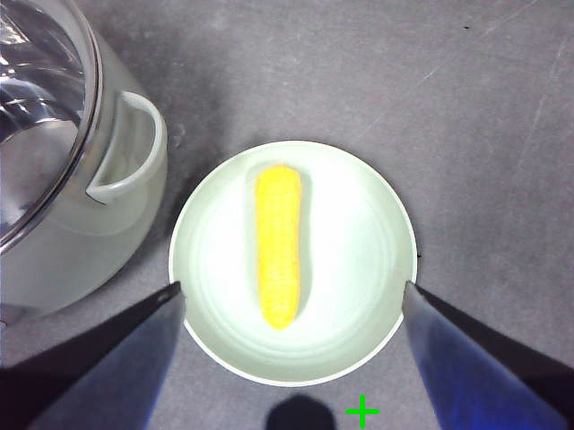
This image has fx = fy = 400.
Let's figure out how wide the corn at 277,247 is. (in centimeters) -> approx. 3.4 centimetres
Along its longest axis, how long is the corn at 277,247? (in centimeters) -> approx. 13.4 centimetres
